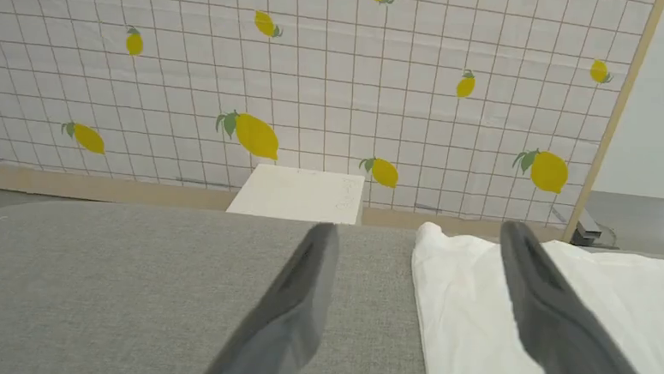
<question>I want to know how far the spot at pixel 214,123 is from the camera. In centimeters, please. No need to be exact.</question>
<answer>~88 cm</answer>
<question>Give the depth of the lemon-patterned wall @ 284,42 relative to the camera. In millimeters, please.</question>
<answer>~778 mm</answer>
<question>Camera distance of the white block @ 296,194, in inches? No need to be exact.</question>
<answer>~32 in</answer>
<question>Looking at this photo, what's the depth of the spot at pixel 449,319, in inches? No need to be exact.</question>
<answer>~11 in</answer>
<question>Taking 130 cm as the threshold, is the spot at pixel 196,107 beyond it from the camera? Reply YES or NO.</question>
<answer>NO</answer>
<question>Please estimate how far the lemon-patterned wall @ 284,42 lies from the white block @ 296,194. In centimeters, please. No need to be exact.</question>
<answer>~27 cm</answer>
